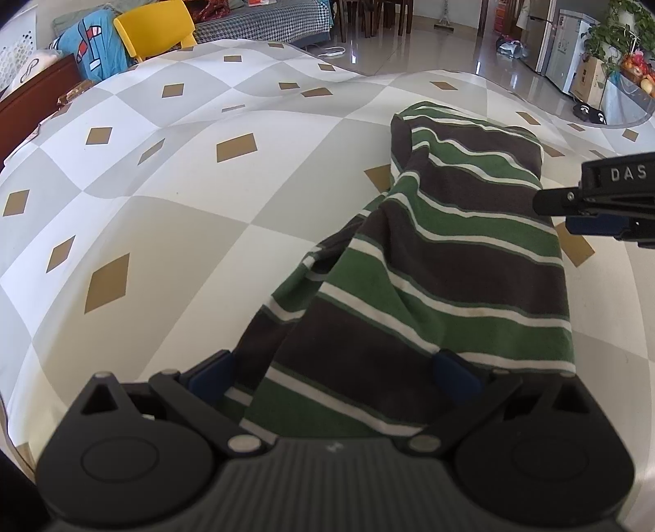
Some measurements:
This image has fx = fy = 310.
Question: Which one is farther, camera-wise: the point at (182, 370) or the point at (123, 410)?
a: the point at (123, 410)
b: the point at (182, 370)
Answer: b

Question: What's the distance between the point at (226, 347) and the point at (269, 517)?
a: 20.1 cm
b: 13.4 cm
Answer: b

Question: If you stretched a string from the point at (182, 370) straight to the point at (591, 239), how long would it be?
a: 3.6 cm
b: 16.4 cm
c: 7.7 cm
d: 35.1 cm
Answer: d

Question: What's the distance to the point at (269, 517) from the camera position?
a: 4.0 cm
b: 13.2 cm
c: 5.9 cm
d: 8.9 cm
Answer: a

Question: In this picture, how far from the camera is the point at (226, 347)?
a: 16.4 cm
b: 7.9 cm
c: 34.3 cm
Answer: a

